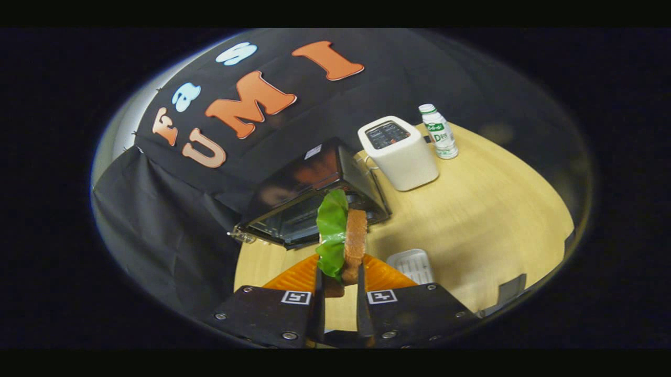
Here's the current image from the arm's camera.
Given the orange plate near <385, 277> and the surface at <445, 190>, return the one closer to the camera.
The orange plate near <385, 277>
does the white box-shaped appliance near <401, 154> sit closer to the lens than the sandwich near <354, 243> does
(yes/no)
No
For the surface at <282, 165> and the small white bottle near <440, 132>, whose distance to the camera is larger?
The surface at <282, 165>
If you measured straight from the orange plate near <385, 277> to the sandwich near <354, 243> with a ruler, what would you get (centimetres)?
4.0 centimeters
From the camera's point of view, how much farther is the surface at <295, 187> than the surface at <313, 272> (centimetres)?
23.9 centimeters
